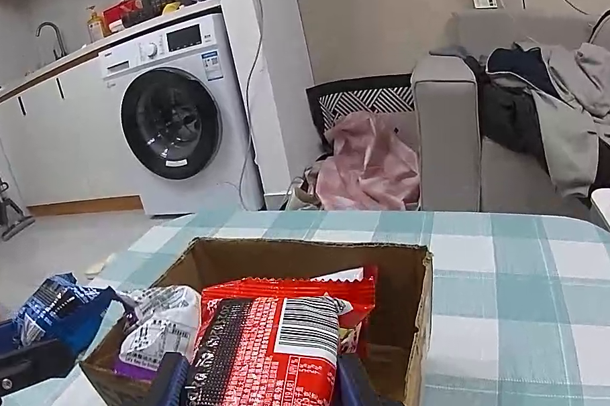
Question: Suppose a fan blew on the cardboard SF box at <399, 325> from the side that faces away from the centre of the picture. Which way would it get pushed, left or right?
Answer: Left

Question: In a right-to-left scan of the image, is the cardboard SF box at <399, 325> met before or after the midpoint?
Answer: Before

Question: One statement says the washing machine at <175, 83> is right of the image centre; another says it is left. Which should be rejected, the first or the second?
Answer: The first

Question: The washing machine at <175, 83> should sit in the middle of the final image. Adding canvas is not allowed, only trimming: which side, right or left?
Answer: Right

